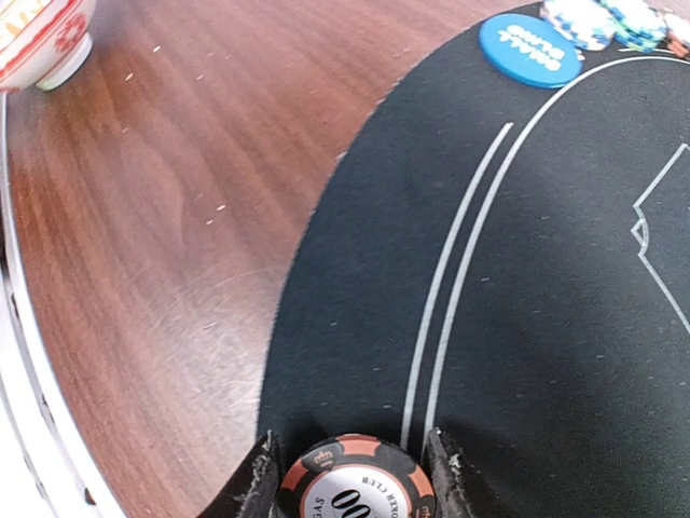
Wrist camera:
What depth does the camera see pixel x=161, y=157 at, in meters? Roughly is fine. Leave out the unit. 0.14
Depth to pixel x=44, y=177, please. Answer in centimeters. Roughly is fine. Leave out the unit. 15
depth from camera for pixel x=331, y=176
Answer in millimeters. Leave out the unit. 127
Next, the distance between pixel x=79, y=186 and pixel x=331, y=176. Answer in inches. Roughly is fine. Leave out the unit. 5
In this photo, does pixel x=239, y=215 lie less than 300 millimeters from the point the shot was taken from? yes
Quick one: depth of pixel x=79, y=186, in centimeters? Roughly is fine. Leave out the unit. 14
